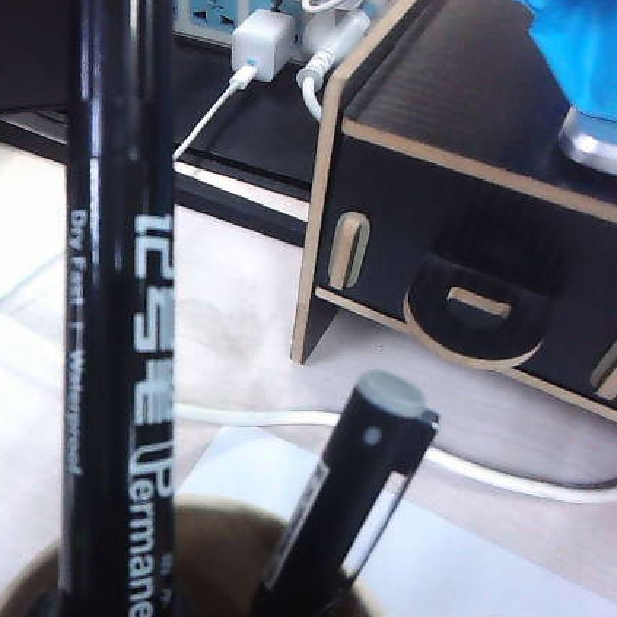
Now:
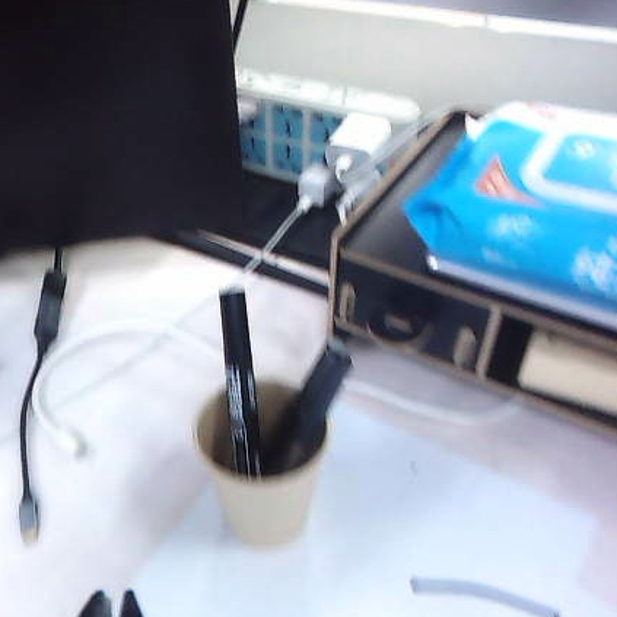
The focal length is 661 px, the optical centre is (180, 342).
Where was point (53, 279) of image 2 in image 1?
out of view
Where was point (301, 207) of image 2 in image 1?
[236, 83]
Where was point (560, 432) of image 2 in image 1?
out of view
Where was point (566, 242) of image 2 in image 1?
out of view
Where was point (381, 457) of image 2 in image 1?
[423, 592]
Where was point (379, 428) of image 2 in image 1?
[411, 516]
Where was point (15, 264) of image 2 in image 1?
out of view
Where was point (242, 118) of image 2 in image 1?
out of view
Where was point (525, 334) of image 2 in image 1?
out of view
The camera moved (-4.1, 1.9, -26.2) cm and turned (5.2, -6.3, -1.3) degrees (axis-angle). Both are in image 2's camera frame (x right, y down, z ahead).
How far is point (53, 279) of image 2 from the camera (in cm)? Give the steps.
In image 1: out of view, so can't triangulate
Depth by eye ≈ 59.9 cm
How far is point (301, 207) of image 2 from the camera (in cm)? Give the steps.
In image 1: (236, 83)
Lens distortion: small
With the camera's turn undone = (236, 83) rotated by (-5.2, 6.3, 1.3) degrees = (312, 149)
Parallax in y = 149 − 207 = -58 px
Pixels from centre = 149 − 342 = -193 px
Depth = (focal length × move down − pixels from centre × move ahead) / parallax = (661 × 1.9 − (-193) × (-26.2)) / (-58) = (1255.9 − 5056.6) / (-58) = -3800.7 / (-58) = 65.5 cm
